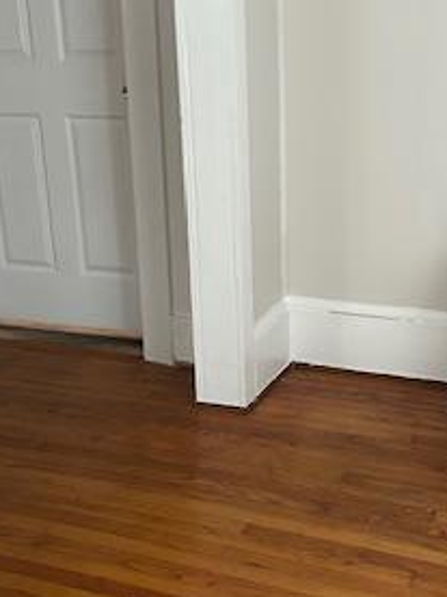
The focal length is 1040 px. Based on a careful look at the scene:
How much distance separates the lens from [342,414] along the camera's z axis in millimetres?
3233

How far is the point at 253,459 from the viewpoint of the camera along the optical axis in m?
2.98

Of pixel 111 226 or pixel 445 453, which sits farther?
pixel 111 226

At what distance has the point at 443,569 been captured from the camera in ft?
8.01

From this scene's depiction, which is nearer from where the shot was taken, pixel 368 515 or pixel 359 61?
pixel 368 515

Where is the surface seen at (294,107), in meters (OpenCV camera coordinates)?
(0.23, -0.61, 3.38)

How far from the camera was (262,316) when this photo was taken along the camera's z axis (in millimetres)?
3376

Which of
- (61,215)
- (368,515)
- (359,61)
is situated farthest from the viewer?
(61,215)

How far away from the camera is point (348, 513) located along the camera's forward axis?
2.69 metres

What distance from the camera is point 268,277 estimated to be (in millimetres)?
3415

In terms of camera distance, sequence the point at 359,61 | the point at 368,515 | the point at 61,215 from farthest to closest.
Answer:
the point at 61,215 > the point at 359,61 > the point at 368,515

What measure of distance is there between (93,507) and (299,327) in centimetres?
111

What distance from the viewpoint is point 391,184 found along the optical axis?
334 cm

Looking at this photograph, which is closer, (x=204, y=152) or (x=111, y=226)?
(x=204, y=152)

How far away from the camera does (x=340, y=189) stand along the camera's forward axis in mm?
3409

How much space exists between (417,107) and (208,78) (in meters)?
0.68

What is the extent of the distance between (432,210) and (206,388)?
0.91 metres

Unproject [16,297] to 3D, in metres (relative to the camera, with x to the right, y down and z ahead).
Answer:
(-0.82, 0.00, 4.10)

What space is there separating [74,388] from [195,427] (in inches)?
21.4

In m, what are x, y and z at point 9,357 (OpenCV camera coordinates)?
(-0.79, 0.22, 3.82)

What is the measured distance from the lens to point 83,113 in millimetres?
3749

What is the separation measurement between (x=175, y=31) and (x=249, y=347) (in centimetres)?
98

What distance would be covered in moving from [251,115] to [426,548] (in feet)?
4.48
